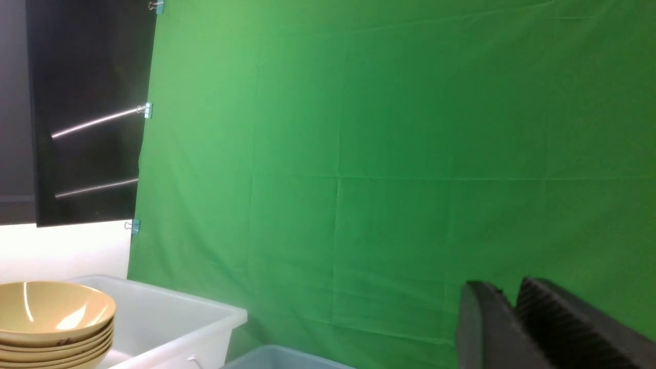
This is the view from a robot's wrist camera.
**Question:** Between the spot at (228,243) and the spot at (337,272), how far is it, in inches?
**Answer:** 9.0

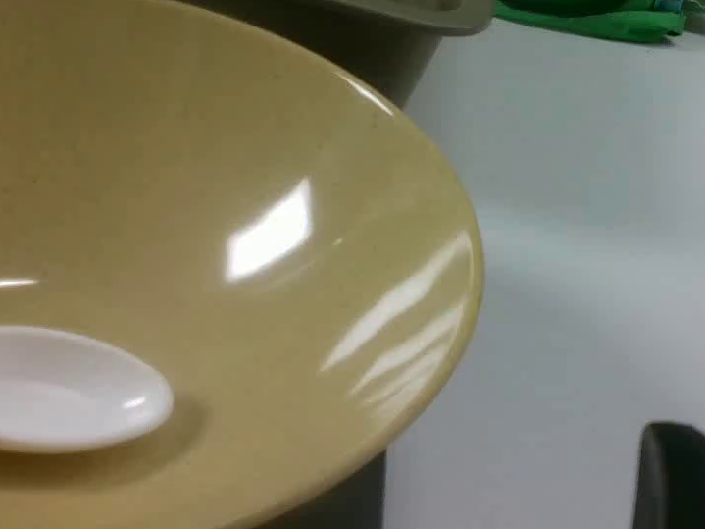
**Question:** Between the spot at (663,245) and the spot at (179,198), how far is it, in inches?
**Answer:** 9.2

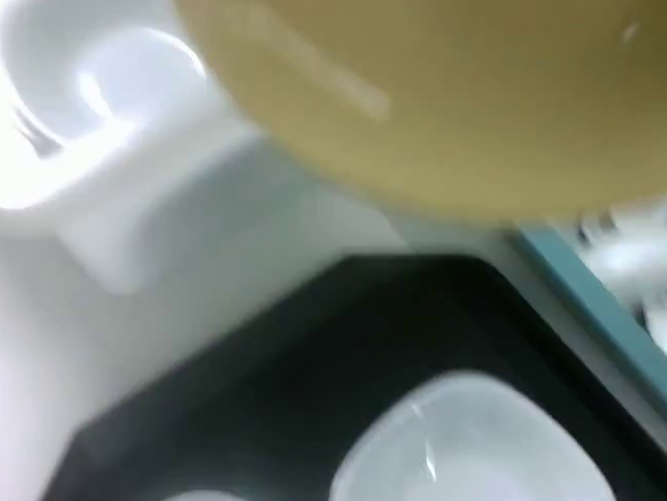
**Question:** Between the spot at (48,487) and the spot at (28,63), how far is it, in inches?
**Answer:** 8.4

